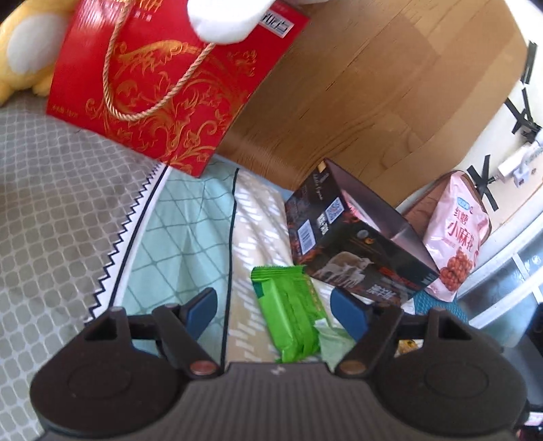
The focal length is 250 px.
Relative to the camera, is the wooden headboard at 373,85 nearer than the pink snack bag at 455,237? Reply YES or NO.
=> YES
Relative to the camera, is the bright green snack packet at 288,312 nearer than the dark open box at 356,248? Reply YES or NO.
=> YES
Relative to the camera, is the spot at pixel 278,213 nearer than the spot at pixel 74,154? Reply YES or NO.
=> NO
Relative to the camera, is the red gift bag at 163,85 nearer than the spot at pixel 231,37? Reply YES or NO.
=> NO
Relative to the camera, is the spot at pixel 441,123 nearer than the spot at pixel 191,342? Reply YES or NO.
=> NO
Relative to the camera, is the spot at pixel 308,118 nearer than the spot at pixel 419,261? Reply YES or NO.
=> NO
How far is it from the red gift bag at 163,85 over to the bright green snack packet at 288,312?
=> Straight-line distance, the red gift bag at 163,85 to the bright green snack packet at 288,312: 205mm.
